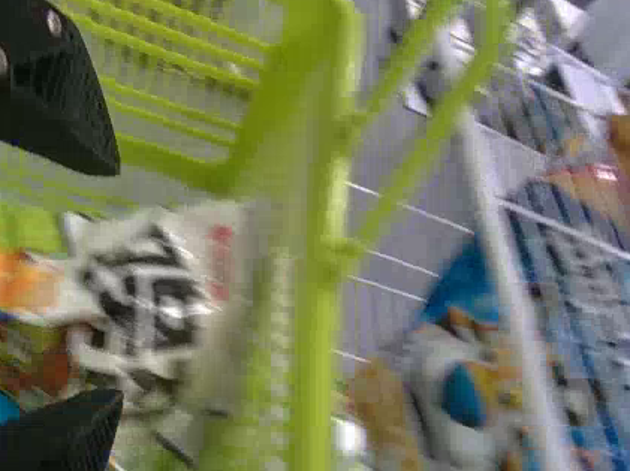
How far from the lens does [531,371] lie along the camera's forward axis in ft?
0.785

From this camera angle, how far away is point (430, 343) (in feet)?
1.599

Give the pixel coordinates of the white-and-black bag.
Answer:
(159,307)

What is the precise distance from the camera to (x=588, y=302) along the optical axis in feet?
1.329

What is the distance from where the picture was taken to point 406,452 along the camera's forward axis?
464 millimetres

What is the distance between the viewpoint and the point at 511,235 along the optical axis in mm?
460

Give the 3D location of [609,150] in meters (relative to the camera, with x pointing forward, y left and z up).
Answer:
(0.450, -0.227, 0.066)

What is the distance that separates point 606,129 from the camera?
46.4 cm

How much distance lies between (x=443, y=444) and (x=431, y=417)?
0.081 feet

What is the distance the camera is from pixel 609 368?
1.238 ft

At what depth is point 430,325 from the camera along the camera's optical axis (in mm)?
501

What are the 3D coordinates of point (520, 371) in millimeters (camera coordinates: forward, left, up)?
(244, -87, -58)

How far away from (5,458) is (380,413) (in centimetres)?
41.8

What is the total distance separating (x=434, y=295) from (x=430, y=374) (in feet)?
0.263
